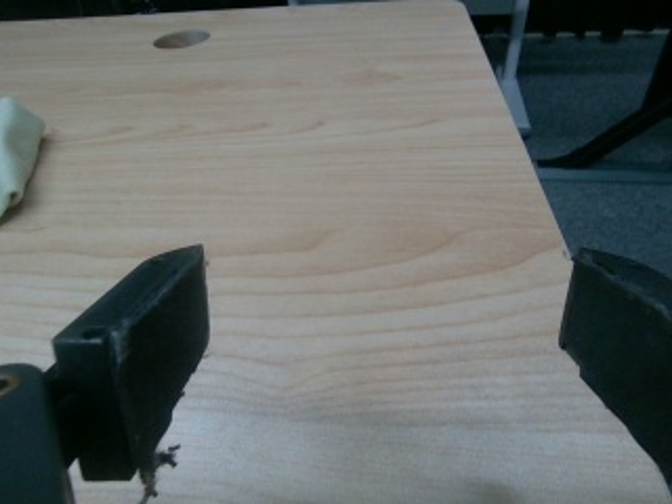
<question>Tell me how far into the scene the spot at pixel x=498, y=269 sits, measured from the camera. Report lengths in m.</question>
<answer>0.18</answer>
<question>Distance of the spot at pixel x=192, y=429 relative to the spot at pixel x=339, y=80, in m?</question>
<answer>0.26</answer>
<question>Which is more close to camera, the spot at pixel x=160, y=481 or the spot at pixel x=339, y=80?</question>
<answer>spot at pixel x=160, y=481</answer>
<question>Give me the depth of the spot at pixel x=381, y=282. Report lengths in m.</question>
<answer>0.18</answer>
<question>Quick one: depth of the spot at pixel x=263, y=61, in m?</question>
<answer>0.36</answer>
